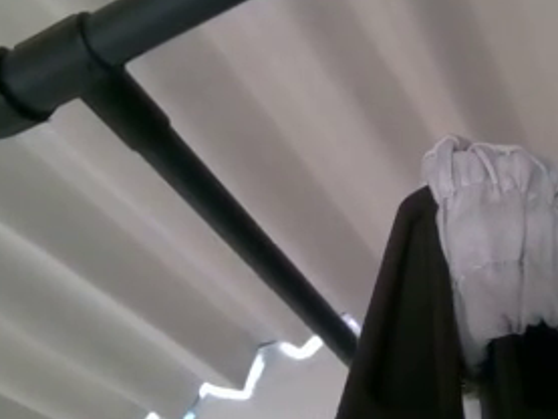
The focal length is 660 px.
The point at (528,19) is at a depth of 3.3 feet.
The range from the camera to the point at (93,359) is 5.1 feet.
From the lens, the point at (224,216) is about 1.3 feet away.
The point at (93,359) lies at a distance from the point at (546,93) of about 3.7 feet.
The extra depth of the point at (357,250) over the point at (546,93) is 1.0 feet.
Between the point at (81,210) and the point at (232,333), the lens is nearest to the point at (81,210).
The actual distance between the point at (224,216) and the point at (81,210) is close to 3.1 feet.
